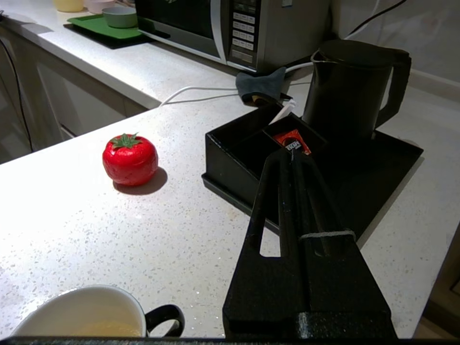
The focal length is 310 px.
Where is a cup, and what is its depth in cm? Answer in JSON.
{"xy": [95, 310], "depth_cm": 24.2}
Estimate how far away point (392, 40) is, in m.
0.883
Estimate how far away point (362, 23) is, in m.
0.875
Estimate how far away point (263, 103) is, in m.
0.704
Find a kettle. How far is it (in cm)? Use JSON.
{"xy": [354, 63], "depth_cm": 44.6}
